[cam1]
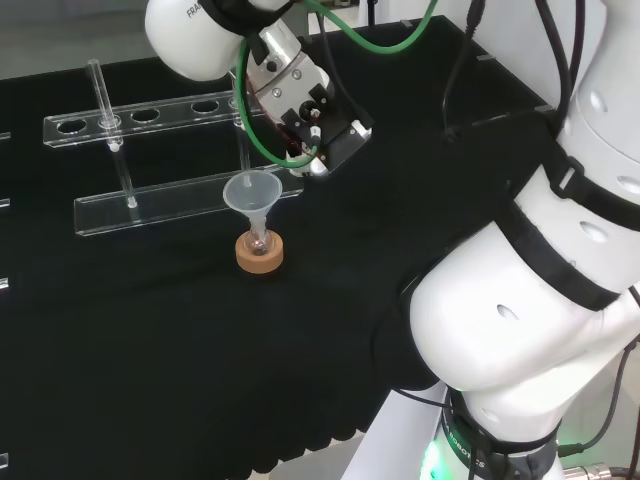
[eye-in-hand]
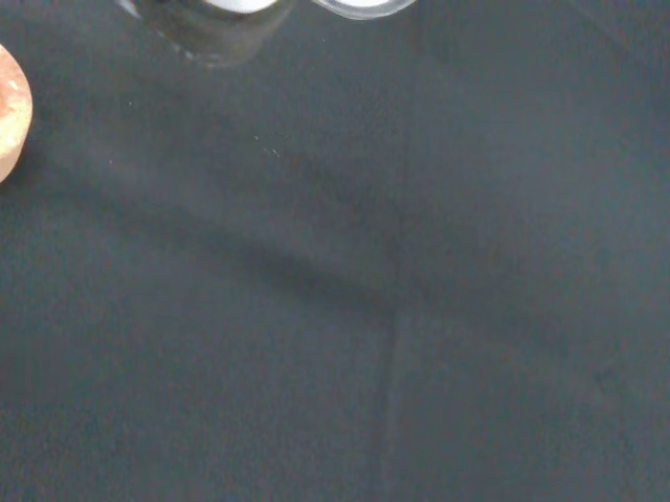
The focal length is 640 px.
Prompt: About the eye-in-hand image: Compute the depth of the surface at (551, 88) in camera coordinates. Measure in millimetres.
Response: 610

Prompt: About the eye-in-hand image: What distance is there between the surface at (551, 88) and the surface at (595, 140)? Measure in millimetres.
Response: 67

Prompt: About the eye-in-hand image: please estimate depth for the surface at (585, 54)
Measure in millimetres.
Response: 676

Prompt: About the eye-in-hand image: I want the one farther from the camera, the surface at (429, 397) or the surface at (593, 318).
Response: surface at (593, 318)

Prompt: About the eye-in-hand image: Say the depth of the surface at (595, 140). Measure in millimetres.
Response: 621

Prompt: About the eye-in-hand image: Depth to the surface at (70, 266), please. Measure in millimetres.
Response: 297

